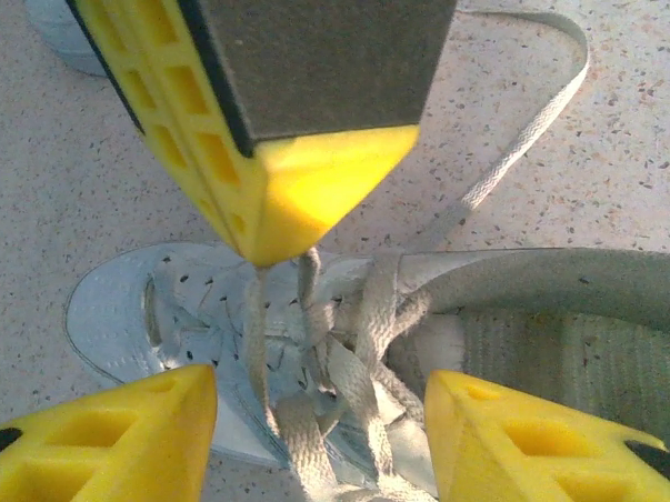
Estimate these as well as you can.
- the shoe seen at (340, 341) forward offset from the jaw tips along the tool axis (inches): 0.7
